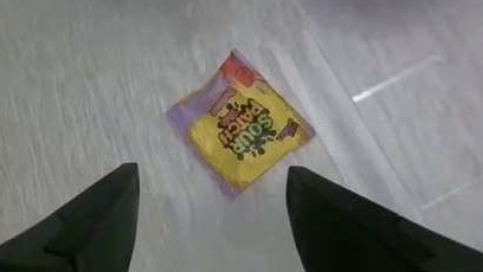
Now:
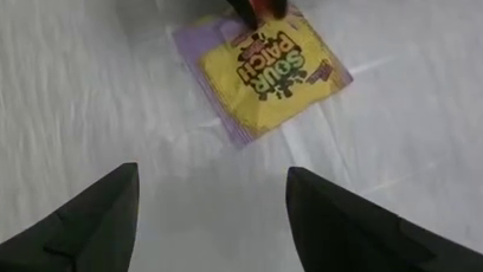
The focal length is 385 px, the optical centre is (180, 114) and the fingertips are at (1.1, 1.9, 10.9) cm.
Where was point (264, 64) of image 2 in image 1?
[239, 129]
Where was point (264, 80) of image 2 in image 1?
[240, 143]
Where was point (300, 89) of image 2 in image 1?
[271, 146]
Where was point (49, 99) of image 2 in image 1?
[73, 176]
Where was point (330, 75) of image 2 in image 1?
[297, 130]
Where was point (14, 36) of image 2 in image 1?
[42, 127]
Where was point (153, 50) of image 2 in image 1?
[150, 127]
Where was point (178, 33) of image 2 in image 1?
[168, 110]
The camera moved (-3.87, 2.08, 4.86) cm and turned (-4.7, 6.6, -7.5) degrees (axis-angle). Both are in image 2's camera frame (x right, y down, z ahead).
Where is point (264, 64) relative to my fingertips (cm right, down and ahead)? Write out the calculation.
Match in image 1: (239, 129)
Lens distortion: small
With the camera's turn undone = (239, 129) rotated by (4.7, -6.6, 7.5) degrees = (194, 102)
Parallax in x = 194 - 264 = -70 px
Pixels from centre = 194 - 180 = 14 px
Depth = (focal length * move right - pixels from centre * move ahead) / parallax = (385 * (-3.87) - 14 * 4.86) / (-70) = (-1489.95 - 68.04) / (-70) = -1557.99 / (-70) = 22.3 cm
Right of the camera = (x - centre x) * depth / focal length = (264 - 180) * 22.3 / 385 = 4.9 cm
Down from the camera = (y - centre y) * depth / focal length = (64 - 114) * 22.3 / 385 = -2.9 cm
From the fingertips = (right, down, depth) - fingertips = (4.9, -2.9, 22.3) - (1.1, 1.9, 10.9) = (3.8, -4.8, 11.4) cm
Between the fingers? no
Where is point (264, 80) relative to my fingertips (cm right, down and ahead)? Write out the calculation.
Match in image 1: (240, 143)
Lens distortion: small
With the camera's turn undone = (240, 143) rotated by (4.7, -6.6, 7.5) degrees = (193, 116)
Parallax in x = 193 - 264 = -71 px
Pixels from centre = 193 - 180 = 13 px
Depth = (focal length * move right - pixels from centre * move ahead) / parallax = (385 * (-3.87) - 13 * 4.86) / (-71) = (-1489.95 - 63.18) / (-71) = -1553.13 / (-71) = 21.9 cm
Right of the camera = (x - centre x) * depth / focal length = (264 - 180) * 21.9 / 385 = 4.8 cm
Down from the camera = (y - centre y) * depth / focal length = (80 - 114) * 21.9 / 385 = -1.9 cm
From the fingertips = (right, down, depth) - fingertips = (4.8, -1.9, 21.9) - (1.1, 1.9, 10.9) = (3.7, -3.8, 11.0) cm
Between the fingers? no
